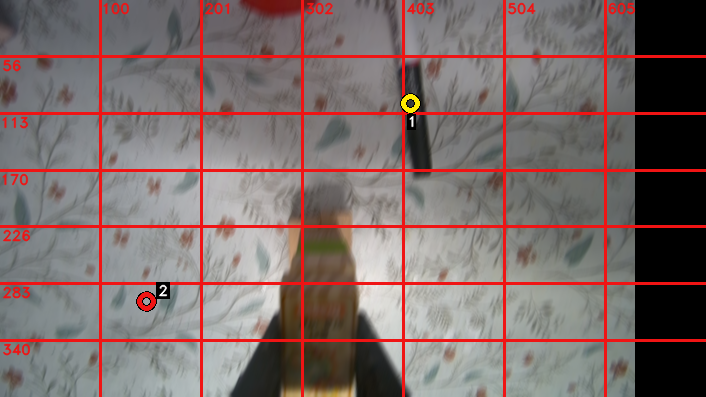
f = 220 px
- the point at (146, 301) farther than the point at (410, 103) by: 3.4 cm
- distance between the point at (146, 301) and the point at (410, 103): 28.3 cm
